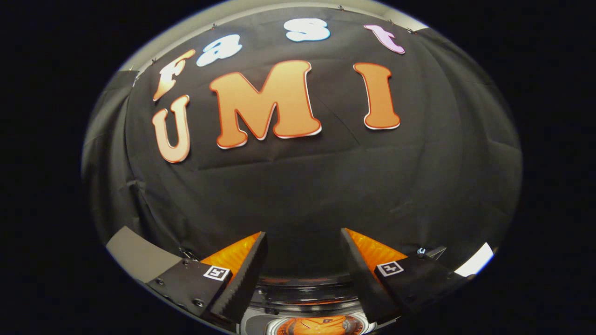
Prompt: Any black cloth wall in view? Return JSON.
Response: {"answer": true}

